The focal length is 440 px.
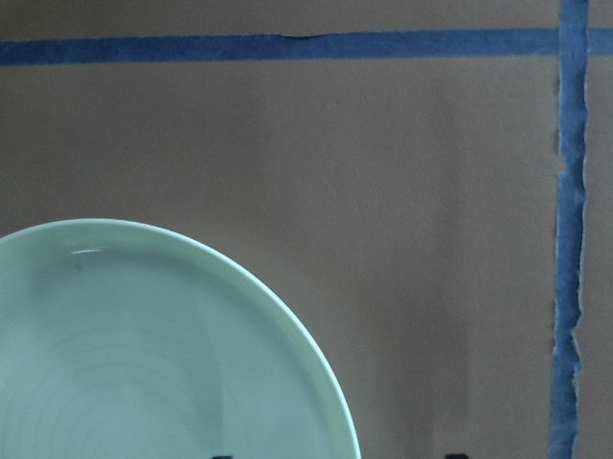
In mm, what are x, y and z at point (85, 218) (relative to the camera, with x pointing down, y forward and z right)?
(-5, 171, -85)

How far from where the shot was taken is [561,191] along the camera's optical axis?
155mm

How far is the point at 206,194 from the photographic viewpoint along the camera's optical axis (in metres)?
0.167

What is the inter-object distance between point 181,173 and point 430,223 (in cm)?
9.4

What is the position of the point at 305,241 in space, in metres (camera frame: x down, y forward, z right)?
(0.004, 0.164, -0.001)

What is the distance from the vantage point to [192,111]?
6.57 inches

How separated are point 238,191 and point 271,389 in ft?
0.241

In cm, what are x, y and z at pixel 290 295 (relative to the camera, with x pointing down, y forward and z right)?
(2.4, 16.4, -0.6)

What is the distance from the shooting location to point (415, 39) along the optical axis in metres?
0.158

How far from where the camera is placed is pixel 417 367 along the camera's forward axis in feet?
0.526

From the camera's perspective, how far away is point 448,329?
159 millimetres

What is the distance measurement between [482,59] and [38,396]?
206 mm

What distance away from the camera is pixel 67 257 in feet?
0.538

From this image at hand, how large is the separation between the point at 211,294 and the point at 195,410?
4.4 cm

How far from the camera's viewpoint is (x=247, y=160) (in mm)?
165

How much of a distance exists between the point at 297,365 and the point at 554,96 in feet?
0.429

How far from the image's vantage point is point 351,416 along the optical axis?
163 millimetres

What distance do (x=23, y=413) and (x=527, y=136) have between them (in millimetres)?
213
